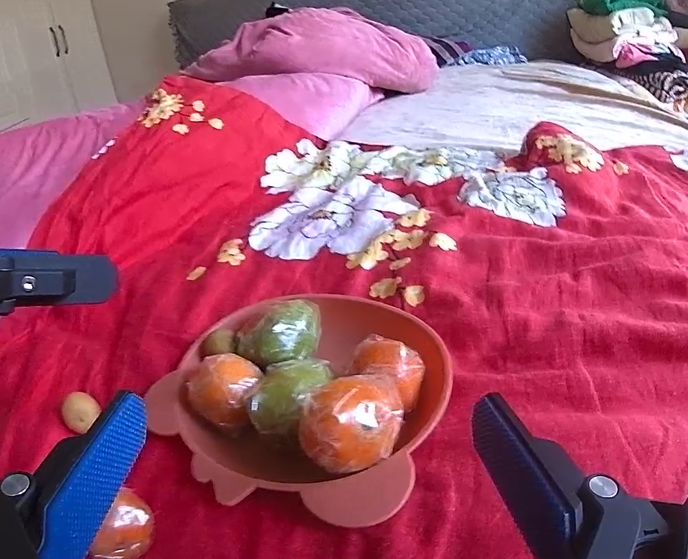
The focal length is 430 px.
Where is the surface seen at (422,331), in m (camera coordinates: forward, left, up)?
(0.229, -0.043, -0.028)

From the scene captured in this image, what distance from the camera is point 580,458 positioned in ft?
0.492

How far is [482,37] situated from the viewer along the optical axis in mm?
1632

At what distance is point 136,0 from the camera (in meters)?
2.021

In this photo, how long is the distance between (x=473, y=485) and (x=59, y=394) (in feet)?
0.874

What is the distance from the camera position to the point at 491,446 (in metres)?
0.097

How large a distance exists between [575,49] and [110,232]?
201.9 cm

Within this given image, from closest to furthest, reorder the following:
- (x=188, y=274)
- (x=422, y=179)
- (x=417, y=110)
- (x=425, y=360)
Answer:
(x=425, y=360), (x=188, y=274), (x=422, y=179), (x=417, y=110)

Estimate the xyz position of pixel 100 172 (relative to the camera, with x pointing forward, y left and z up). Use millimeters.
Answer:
(394, 262, 117)

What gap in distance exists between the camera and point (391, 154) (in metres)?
0.535

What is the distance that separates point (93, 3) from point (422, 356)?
318.8 centimetres

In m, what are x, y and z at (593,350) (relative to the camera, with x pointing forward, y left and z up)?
(0.203, -0.139, -0.039)

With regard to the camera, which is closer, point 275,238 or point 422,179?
point 275,238

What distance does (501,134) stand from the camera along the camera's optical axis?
623 mm

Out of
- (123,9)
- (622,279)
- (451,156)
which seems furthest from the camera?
(123,9)

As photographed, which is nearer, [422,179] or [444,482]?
[444,482]

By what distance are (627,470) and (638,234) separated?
0.774ft

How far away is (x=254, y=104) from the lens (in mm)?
531

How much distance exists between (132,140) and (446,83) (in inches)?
38.94

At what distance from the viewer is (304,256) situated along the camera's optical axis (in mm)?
341

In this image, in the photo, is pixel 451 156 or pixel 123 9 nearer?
pixel 451 156

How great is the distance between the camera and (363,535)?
146 millimetres

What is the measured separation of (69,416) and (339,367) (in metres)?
0.171
